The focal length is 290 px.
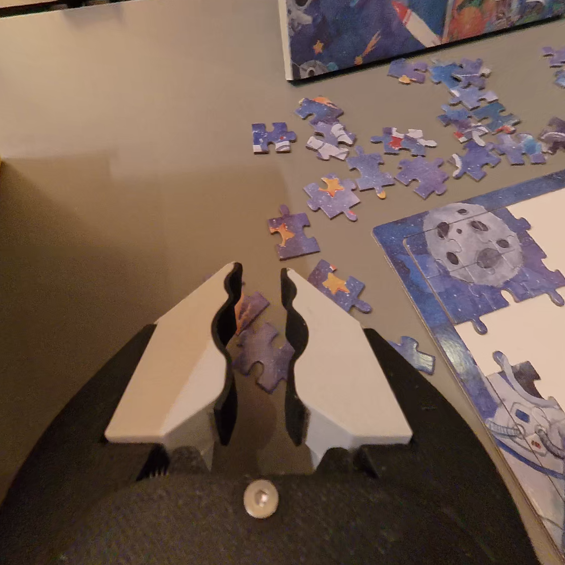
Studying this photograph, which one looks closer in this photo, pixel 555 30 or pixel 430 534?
pixel 430 534

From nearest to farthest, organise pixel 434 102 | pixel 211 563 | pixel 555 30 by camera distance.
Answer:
pixel 211 563
pixel 434 102
pixel 555 30

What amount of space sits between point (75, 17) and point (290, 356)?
1.247ft

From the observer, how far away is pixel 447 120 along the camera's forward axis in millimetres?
253

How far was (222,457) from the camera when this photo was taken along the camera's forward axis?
137mm

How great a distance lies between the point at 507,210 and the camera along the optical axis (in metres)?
0.22

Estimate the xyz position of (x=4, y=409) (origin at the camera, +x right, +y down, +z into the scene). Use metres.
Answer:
(-0.144, 0.066, 0.138)

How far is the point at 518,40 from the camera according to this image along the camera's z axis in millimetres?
308

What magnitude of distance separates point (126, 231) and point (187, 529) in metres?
0.18

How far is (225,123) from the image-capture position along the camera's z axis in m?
0.24

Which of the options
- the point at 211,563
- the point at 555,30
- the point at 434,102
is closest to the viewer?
the point at 211,563

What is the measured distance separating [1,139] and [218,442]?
0.27m

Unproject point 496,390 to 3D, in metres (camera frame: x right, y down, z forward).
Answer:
(0.114, 0.059, 0.162)

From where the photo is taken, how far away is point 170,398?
68 mm

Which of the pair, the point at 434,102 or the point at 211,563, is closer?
the point at 211,563

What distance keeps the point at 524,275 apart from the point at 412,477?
0.19 m

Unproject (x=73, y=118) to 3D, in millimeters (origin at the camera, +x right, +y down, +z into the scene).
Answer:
(-166, -128, 230)

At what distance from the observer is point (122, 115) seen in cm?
23.4

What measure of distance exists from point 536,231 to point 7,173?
14.53 inches

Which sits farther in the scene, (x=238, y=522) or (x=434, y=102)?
(x=434, y=102)

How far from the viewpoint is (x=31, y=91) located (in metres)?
0.24

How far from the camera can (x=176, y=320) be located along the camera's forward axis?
95 mm

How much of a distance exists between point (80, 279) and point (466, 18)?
0.39m
